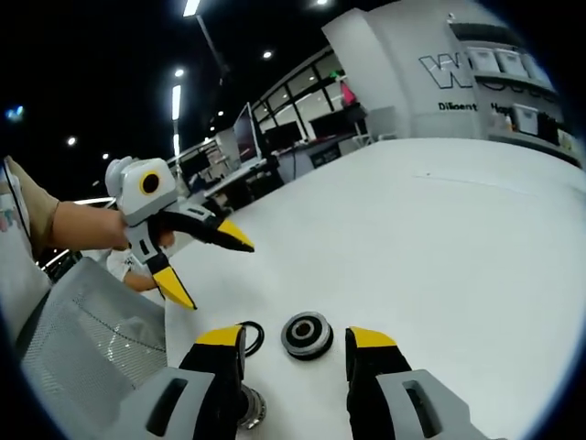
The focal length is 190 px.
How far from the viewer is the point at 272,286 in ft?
0.777

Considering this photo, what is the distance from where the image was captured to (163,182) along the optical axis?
7.05 inches

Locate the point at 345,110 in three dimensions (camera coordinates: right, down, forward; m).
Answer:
(0.583, -1.414, 1.881)

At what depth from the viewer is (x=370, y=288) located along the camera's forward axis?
18.0 cm

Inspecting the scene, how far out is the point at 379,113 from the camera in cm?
174.5

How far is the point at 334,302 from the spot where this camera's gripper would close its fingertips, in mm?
67

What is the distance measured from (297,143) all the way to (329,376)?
252.4cm

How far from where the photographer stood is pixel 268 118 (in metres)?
3.724

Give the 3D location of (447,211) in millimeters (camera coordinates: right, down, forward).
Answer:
(231, -31, 227)

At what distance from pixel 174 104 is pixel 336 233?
2993 millimetres

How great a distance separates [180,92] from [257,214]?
8.767 feet

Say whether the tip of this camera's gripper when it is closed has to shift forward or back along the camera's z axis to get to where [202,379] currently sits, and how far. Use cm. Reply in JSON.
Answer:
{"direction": "back", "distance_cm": 7.5}

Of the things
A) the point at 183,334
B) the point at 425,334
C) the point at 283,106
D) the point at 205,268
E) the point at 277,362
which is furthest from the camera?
the point at 283,106

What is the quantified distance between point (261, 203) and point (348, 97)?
2129 mm

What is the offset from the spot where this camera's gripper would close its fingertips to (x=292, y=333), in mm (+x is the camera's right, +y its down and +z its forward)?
(-7, 21, 18)

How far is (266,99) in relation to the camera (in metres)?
3.449

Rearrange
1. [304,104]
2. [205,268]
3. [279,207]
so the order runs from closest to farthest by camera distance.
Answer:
[205,268], [279,207], [304,104]

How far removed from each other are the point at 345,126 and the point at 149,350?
2.678m

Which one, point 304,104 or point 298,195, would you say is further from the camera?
point 304,104

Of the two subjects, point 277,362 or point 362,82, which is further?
point 362,82

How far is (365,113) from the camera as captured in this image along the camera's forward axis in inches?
71.41

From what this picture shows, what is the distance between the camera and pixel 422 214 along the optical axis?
0.246 meters

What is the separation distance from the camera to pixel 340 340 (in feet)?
0.468

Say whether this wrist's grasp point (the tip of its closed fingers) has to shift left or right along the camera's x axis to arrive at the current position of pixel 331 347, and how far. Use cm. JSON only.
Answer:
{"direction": "right", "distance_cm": 2.6}

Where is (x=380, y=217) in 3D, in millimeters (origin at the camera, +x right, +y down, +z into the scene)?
(133, -22, 283)

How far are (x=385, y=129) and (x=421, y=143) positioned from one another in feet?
4.908

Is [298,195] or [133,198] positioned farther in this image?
[298,195]
